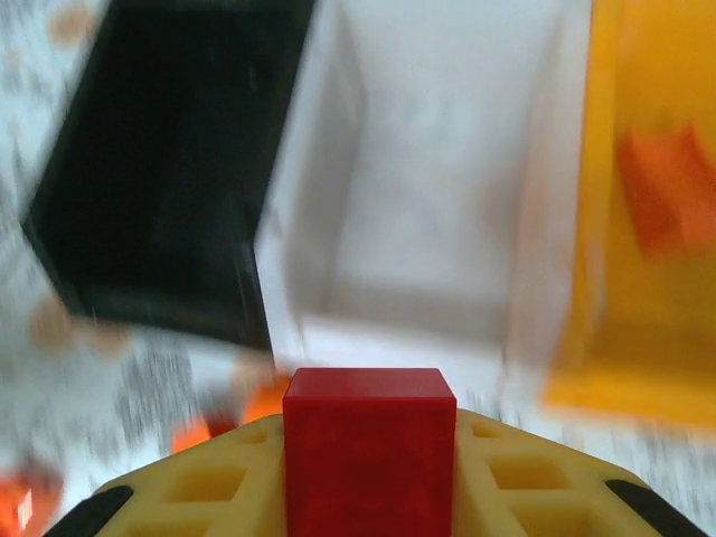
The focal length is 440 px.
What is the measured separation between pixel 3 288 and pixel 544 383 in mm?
336

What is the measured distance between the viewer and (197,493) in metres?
0.069

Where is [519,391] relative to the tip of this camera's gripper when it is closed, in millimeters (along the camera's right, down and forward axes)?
(66, 16, 91)

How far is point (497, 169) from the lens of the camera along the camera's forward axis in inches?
9.94

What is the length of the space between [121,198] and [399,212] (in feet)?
0.526

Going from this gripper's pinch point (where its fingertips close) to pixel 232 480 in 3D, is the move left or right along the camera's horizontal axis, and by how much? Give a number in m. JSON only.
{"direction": "left", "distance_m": 0.022}

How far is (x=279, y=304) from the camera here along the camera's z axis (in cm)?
19.0

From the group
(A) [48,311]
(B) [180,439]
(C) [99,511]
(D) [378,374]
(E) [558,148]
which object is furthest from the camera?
(A) [48,311]

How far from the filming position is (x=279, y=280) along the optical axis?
18.2cm

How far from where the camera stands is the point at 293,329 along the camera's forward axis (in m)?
0.197

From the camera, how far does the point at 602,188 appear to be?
16.1cm

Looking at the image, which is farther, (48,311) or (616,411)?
(48,311)

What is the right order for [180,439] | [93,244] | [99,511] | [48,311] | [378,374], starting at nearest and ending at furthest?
[99,511] → [378,374] → [180,439] → [93,244] → [48,311]

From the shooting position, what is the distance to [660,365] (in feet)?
0.691

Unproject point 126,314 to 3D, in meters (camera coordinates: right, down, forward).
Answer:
(-0.123, 0.025, 0.228)

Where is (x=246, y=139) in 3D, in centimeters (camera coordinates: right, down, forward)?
(-7.5, -8.5, 28.6)

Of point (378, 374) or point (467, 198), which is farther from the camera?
point (467, 198)

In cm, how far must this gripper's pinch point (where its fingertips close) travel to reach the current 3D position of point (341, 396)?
2.6

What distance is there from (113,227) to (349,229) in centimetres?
13.4

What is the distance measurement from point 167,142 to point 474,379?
0.235 metres

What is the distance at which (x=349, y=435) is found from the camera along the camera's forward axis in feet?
0.234

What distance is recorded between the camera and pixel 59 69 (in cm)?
33.4

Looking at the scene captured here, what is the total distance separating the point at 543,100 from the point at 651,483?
0.187 m

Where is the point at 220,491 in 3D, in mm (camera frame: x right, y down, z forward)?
(-23, 36, 70)

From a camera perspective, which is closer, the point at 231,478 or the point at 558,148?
the point at 231,478

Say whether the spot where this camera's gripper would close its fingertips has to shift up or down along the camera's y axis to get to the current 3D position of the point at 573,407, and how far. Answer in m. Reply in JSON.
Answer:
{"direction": "down", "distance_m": 0.023}

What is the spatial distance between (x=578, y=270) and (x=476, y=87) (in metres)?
0.144
